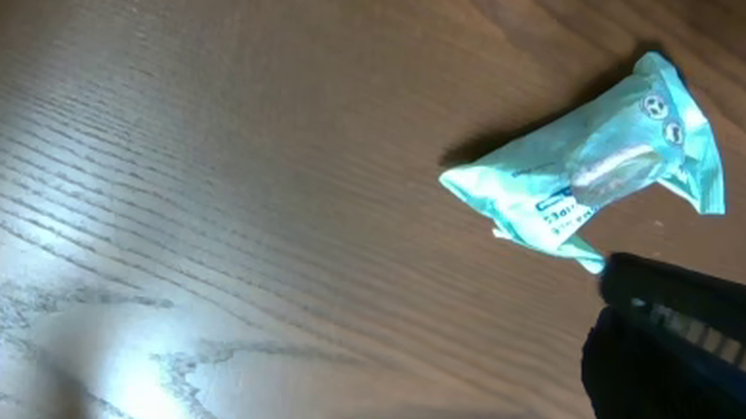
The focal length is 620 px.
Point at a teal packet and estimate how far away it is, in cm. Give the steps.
Location: (632, 140)
Endpoints: (505, 238), (707, 120)
Size in the image = sqrt((707 - 505)^2 + (238 - 120)^2) = 234 px
Physical size: about 11.0 cm
Depth = focal length * physical size / size in the image = 620 * 11.0 / 234 = 29.1 cm
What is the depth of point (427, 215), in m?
0.319
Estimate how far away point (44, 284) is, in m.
0.300
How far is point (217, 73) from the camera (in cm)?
29.0
